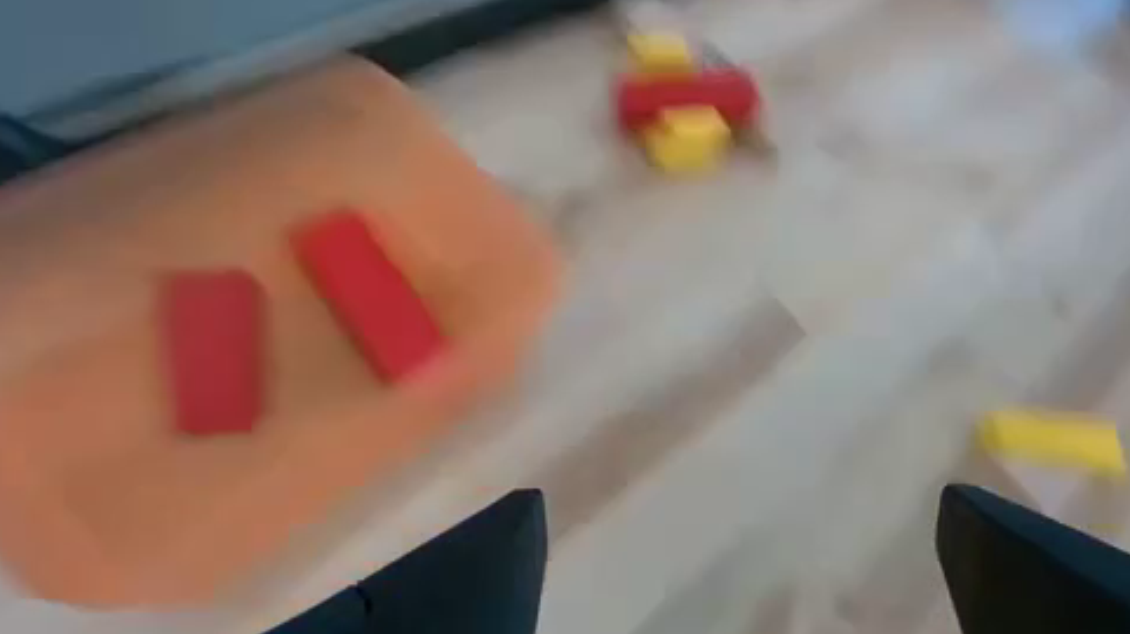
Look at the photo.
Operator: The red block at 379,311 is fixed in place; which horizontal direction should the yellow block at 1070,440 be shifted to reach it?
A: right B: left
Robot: B
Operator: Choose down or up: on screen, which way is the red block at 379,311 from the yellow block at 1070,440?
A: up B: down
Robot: A
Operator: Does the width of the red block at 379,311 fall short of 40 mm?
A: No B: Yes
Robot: B
